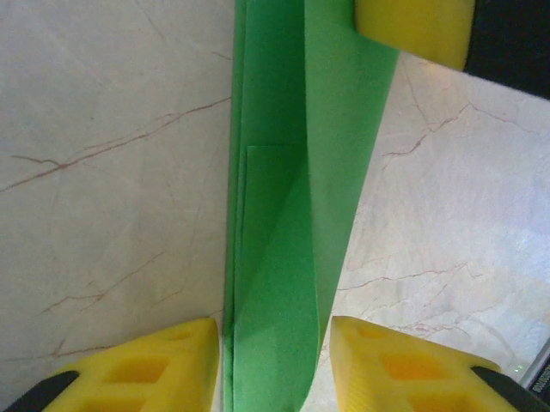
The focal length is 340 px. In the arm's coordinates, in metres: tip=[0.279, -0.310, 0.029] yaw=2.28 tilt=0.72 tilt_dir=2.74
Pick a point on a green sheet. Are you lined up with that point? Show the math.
Green sheet: at (312, 81)
Spot straight below the gripper: (261, 326)
Error right in the image ≈ 0.014 m
Error up in the image ≈ 0.068 m
Image right, in the arm's axes = (cos(yaw), sin(yaw)) = (cos(2.28), sin(2.28)) = (-0.651, 0.759)
Image up, in the arm's axes = (-sin(yaw), cos(yaw)) = (-0.759, -0.651)
Move = error right * image right + error up * image up = 0.014 * (-0.651, 0.759) + 0.068 * (-0.759, -0.651) = (-0.061, -0.034) m
Goal = tip + move = (0.279, -0.310) + (-0.061, -0.034) = (0.218, -0.344) m
Length of the move = sqrt((-0.061)^2 + (-0.034)^2) = 0.070 m
Lined up (within 0.02 m)? 0.070 >= 0.02, so no
